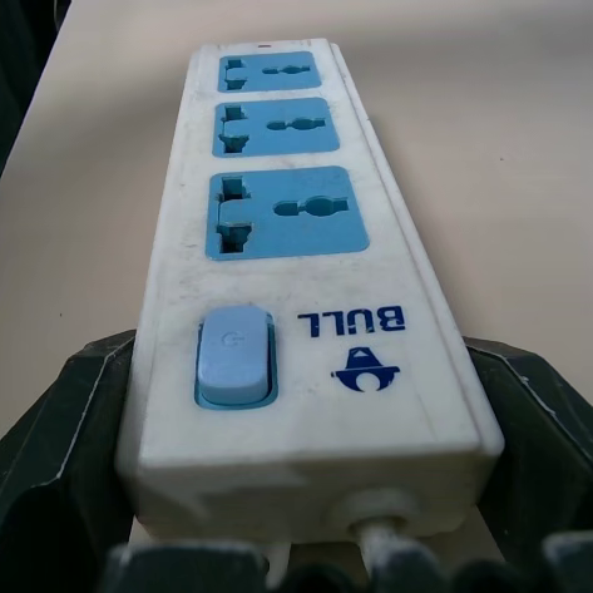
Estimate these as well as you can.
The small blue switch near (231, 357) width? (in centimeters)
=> 1.2 cm
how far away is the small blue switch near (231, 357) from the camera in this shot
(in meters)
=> 0.073 m
